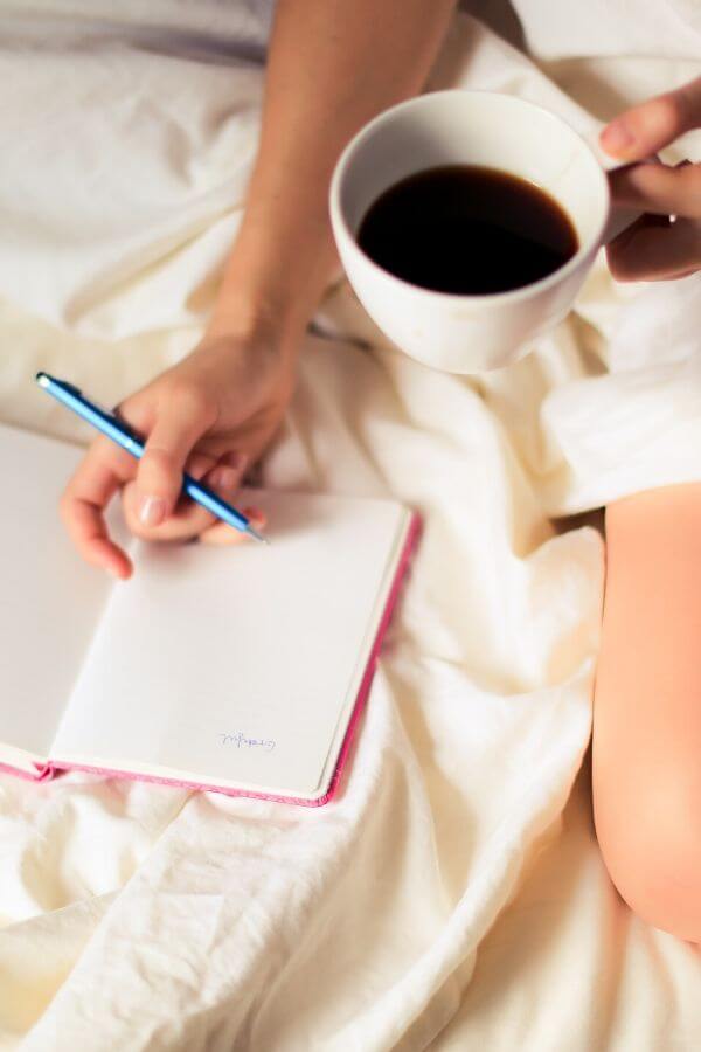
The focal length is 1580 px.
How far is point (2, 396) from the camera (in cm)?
82.5
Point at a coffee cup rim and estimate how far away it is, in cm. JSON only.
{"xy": [464, 296], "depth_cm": 53.1}
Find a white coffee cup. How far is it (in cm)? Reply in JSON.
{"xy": [485, 146], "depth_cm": 57.7}
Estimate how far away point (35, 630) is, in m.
0.729
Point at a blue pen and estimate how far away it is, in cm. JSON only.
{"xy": [137, 448], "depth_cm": 71.9}
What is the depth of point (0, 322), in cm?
83.5
